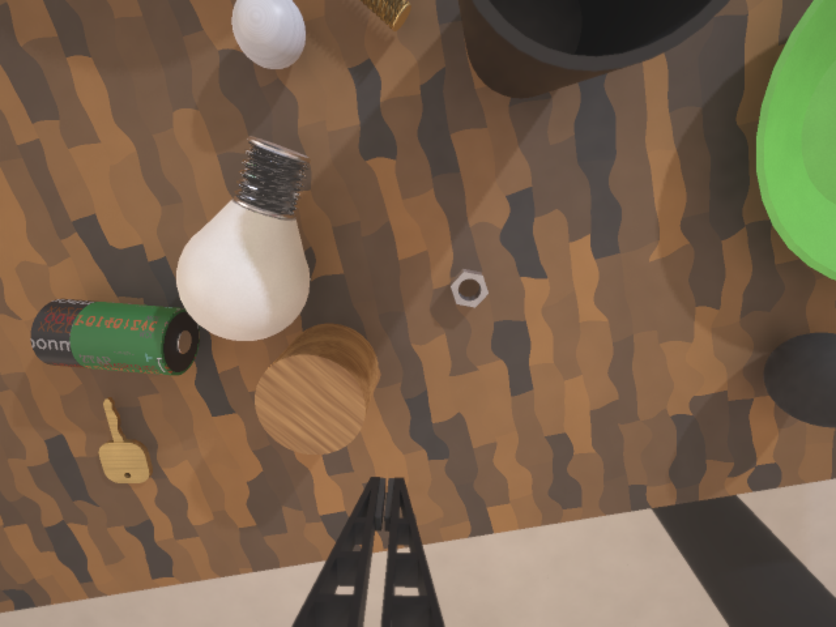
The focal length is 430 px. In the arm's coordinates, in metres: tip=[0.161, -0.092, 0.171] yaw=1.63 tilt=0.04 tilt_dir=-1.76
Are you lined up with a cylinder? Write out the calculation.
Cylinder: pixel (318, 389)
Where the gripper would land: (403, 387)
Offset right in the image ≈ -0.034 m
Offset up in the image ≈ 0.018 m
Image right, in the arm's axes = (cos(yaw), sin(yaw)) = (cos(1.63), sin(1.63)) = (-0.059, 0.998)
Image up, in the arm's axes = (-sin(yaw), cos(yaw)) = (-0.998, -0.059)
Move = offset right × image right + offset up × image up = -0.034 × (-0.059, 0.998) + 0.018 × (-0.998, -0.059) = (-0.016, -0.035) m
Target = tip + move = (0.161, -0.092) + (-0.016, -0.035) = (0.145, -0.127) m
Length of the move = √((-0.016)² + (-0.035)²) = 0.038 m
Lined up (within 0.02 m)? 0.038 ≥ 0.02, so no
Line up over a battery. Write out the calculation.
Battery: pixel (115, 336)
Where the gripper would land: (403, 387)
Offset right in the image ≈ -0.129 m
Offset up in the image ≈ 0.036 m
Image right, in the arm's axes = (cos(yaw), sin(yaw)) = (cos(1.63), sin(1.63)) = (-0.059, 0.998)
Image up, in the arm's axes = (-sin(yaw), cos(yaw)) = (-0.998, -0.059)
Move = offset right × image right + offset up × image up = -0.129 × (-0.059, 0.998) + 0.036 × (-0.998, -0.059) = (-0.028, -0.131) m
Target = tip + move = (0.161, -0.092) + (-0.028, -0.131) = (0.133, -0.223) m
Length of the move = √((-0.028)² + (-0.131)²) = 0.134 m
Lined up to begin with (within 0.02 m)? 0.134 ≥ 0.02, so no
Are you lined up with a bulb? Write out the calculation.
Bulb: pixel (250, 252)
Where the gripper would land: (403, 387)
Offset right in the image ≈ -0.057 m
Offset up in the image ≈ 0.077 m
Image right, in the arm's axes = (cos(yaw), sin(yaw)) = (cos(1.63), sin(1.63)) = (-0.059, 0.998)
Image up, in the arm's axes = (-sin(yaw), cos(yaw)) = (-0.998, -0.059)
Move = offset right × image right + offset up × image up = -0.057 × (-0.059, 0.998) + 0.077 × (-0.998, -0.059) = (-0.073, -0.061) m
Target = tip + move = (0.161, -0.092) + (-0.073, -0.061) = (0.088, -0.153) m
Length of the move = √((-0.073)² + (-0.061)²) = 0.095 m
Lined up (within 0.02 m)? 0.095 ≥ 0.02, so no
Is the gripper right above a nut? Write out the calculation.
Nut: pixel (476, 297)
Where the gripper would land: (403, 387)
Offset right in the image ≈ 0.035 m
Offset up in the image ≈ 0.052 m
Image right, in the arm's axes = (cos(yaw), sin(yaw)) = (cos(1.63), sin(1.63)) = (-0.059, 0.998)
Image up, in the arm's axes = (-sin(yaw), cos(yaw)) = (-0.998, -0.059)
Move = offset right × image right + offset up × image up = 0.035 × (-0.059, 0.998) + 0.052 × (-0.998, -0.059) = (-0.054, 0.032) m
Target = tip + move = (0.161, -0.092) + (-0.054, 0.032) = (0.107, -0.060) m
Length of the move = √((-0.054)² + 0.032²) = 0.063 m
Lined up (within 0.02 m)? 0.063 ≥ 0.02, so no
